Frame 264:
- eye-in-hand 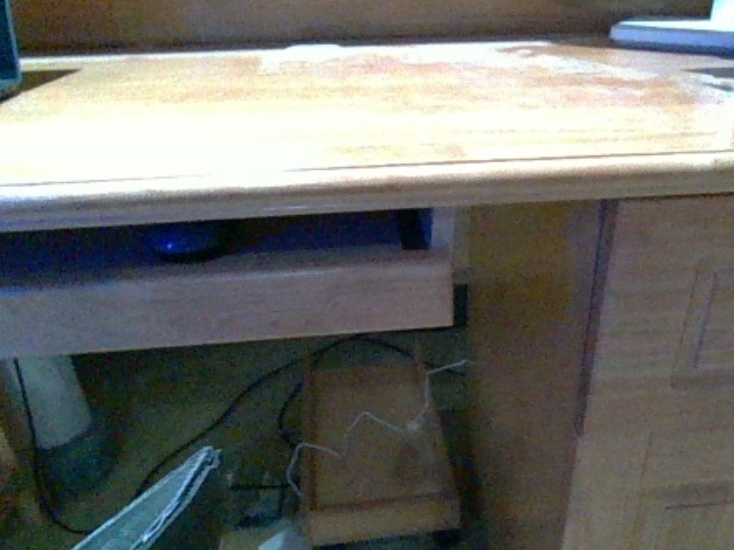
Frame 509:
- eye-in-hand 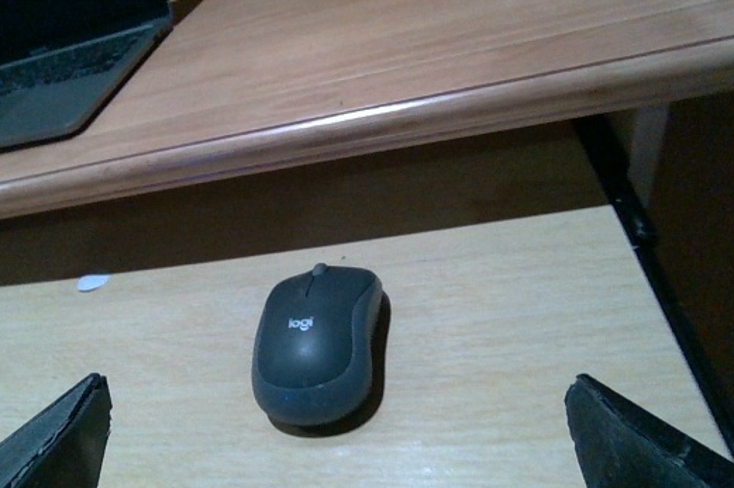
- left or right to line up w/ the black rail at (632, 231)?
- right
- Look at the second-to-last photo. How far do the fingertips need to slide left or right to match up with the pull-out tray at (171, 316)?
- 16.4 cm left
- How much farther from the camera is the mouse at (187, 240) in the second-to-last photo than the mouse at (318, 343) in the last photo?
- 14.5 cm
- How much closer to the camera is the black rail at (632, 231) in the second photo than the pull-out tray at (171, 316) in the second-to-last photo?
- 10.8 cm
